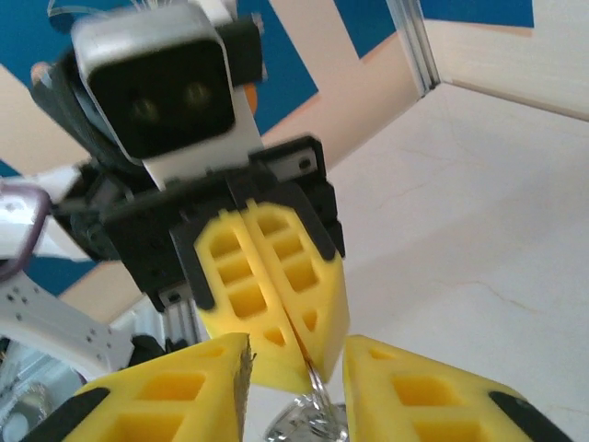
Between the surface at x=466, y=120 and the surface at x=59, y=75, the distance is 67.3 centimeters.
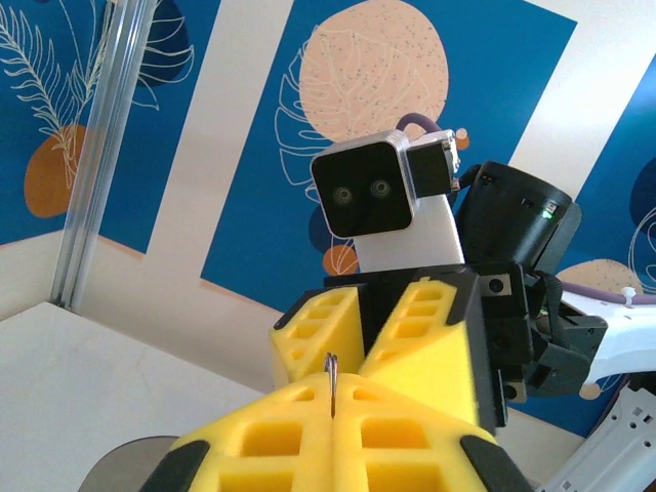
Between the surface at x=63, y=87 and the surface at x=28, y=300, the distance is 37.2 centimeters.
